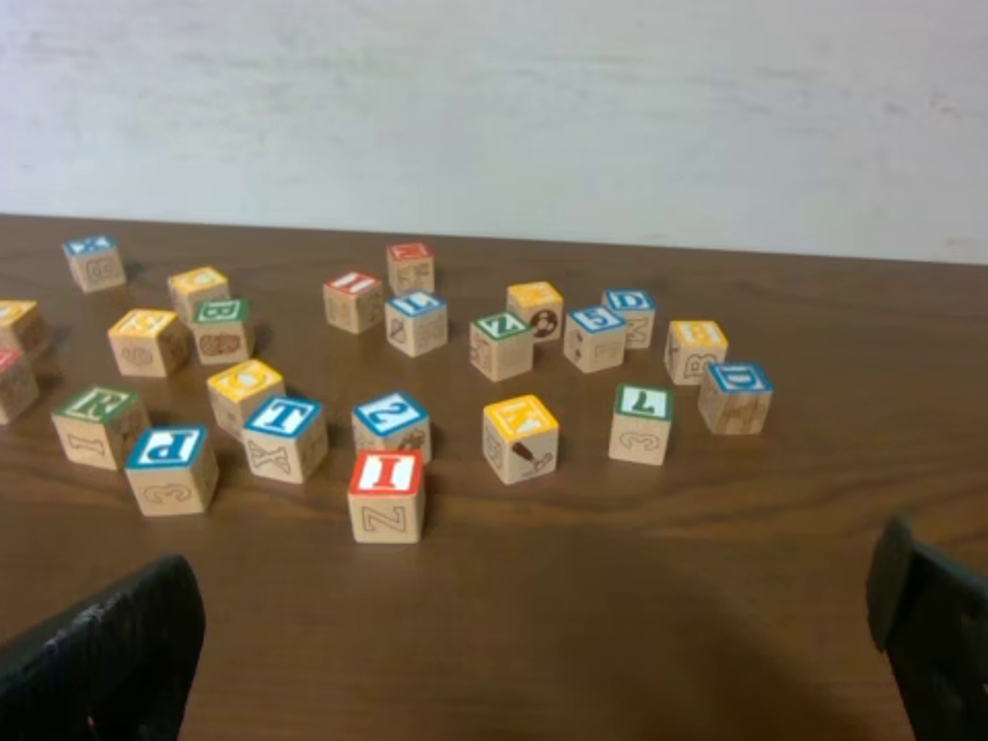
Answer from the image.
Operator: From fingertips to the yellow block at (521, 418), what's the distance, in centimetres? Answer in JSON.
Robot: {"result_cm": 24.1}
